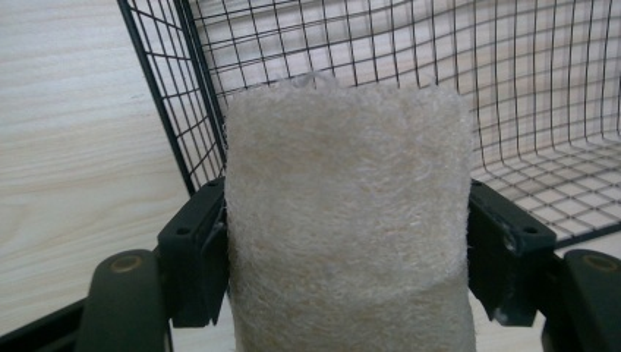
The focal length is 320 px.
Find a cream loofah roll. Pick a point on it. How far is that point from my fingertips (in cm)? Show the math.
Where the fingertips would meet: at (337, 197), depth ≈ 11.4 cm
Cream loofah roll: at (347, 172), depth ≈ 6.3 cm
Ahead = object depth − fingertip depth = 6.3 − 11.4 = -5.1 cm
Right of the fingertips ≈ -0.2 cm
Down from the fingertips ≈ -0.8 cm
Straight-line distance = √(ahead² + right² + down²) = √((-5.1)² + (-0.2)² + (-0.8)²) = 5.2 cm
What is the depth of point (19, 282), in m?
0.192
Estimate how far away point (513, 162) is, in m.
0.222
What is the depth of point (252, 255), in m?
0.070
